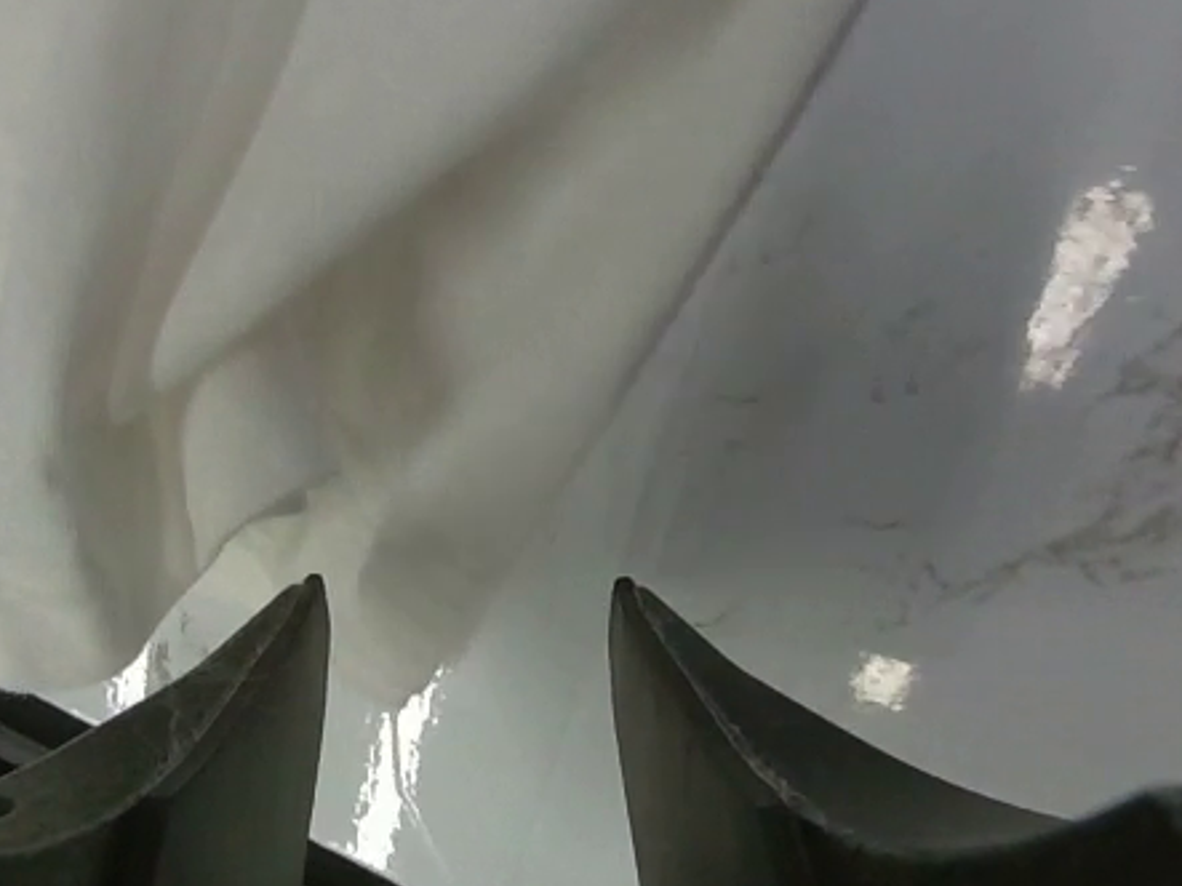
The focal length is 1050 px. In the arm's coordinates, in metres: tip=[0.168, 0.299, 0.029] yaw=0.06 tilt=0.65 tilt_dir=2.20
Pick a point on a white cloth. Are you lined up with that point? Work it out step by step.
White cloth: pixel (252, 188)
Where the gripper would land if lowered straight down: (512, 566)
Offset right in the picture: about -0.038 m
Offset up in the picture: about 0.058 m
Picture right, in the arm's axes = (cos(yaw), sin(yaw)) = (cos(0.06), sin(0.06)) = (0.998, 0.060)
Picture up, in the arm's axes = (-sin(yaw), cos(yaw)) = (-0.060, 0.998)
Move = offset right * picture right + offset up * picture up = -0.038 * (0.998, 0.060) + 0.058 * (-0.060, 0.998) = (-0.041, 0.056) m
New position = tip + move = (0.168, 0.299) + (-0.041, 0.056) = (0.127, 0.355) m
Distance to move = sqrt((-0.041)^2 + 0.056^2) = 0.069 m
Lined up (within 0.02 m)? 0.069 >= 0.02, so no
